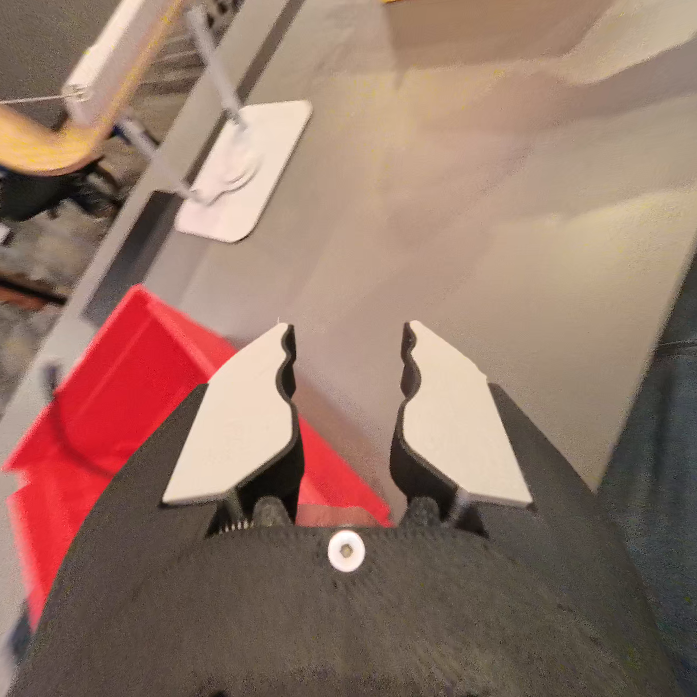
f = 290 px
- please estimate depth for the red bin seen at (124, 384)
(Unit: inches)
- 11.8 in
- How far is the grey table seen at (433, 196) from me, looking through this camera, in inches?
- 11.4 in
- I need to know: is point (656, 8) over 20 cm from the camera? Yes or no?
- Yes
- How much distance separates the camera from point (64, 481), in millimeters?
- 279 mm
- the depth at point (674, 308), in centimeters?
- 23.8 cm
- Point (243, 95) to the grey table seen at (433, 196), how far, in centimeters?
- 42.1 cm
